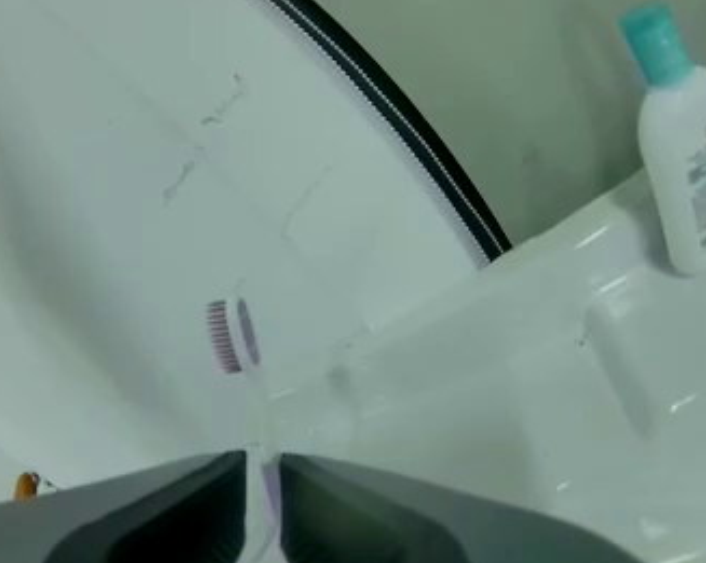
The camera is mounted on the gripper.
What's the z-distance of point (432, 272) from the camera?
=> 8.9 inches
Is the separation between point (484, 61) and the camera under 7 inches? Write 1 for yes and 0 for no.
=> 0
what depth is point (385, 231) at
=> 8.4 inches
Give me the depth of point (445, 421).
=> 8.4 inches
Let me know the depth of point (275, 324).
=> 10.4 inches
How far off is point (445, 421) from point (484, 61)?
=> 12.8 inches
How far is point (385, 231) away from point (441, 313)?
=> 2.6 inches
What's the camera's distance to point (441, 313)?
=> 8.8 inches
